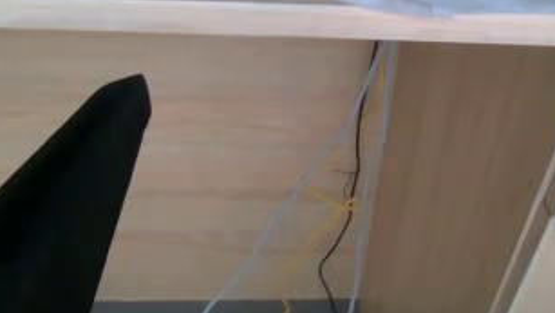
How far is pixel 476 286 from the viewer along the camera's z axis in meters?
0.53

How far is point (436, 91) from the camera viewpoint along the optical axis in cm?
65.4

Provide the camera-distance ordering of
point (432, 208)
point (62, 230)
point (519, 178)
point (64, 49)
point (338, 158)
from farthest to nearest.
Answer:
point (338, 158), point (64, 49), point (432, 208), point (519, 178), point (62, 230)

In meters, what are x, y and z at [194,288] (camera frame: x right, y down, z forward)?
(-0.165, 0.264, 1.213)

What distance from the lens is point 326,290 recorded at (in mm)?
1202

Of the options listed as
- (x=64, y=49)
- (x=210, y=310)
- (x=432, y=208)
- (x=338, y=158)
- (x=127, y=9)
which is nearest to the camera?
(x=127, y=9)

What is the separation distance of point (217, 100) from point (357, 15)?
638 millimetres

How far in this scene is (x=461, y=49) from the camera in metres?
0.57

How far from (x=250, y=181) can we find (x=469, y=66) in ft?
1.76

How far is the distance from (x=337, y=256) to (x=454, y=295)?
53.2cm

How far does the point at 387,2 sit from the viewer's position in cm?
28.5

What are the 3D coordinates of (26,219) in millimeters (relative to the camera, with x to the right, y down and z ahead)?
(-36, 9, 88)

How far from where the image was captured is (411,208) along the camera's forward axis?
77.0cm

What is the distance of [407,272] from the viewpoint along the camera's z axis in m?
0.80

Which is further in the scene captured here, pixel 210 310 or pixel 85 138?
pixel 210 310

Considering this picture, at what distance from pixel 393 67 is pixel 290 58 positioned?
15.2cm

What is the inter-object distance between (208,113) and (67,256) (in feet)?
2.76

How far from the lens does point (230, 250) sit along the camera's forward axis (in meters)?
1.13

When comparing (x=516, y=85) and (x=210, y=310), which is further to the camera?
(x=210, y=310)

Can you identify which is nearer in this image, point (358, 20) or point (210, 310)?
point (358, 20)

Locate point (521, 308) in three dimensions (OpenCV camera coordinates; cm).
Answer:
(19.9, 12.5, 46.6)

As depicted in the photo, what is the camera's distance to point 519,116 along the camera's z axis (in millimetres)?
431

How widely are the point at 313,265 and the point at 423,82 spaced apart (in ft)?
1.81
